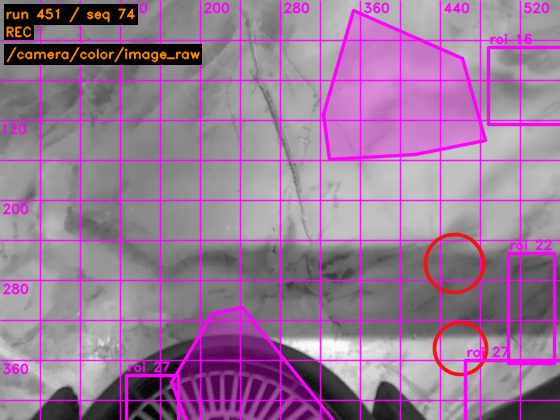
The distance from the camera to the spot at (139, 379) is 0.077 m.
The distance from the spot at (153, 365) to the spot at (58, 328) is 0.089 m.
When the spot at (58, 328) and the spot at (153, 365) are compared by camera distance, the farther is the spot at (58, 328).
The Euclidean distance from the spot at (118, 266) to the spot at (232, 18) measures 0.100 m.
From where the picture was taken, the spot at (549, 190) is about 0.190 m away.
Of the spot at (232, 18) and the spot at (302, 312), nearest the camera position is the spot at (232, 18).
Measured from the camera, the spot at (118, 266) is 0.141 m away.
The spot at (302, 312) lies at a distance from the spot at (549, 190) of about 0.127 m.
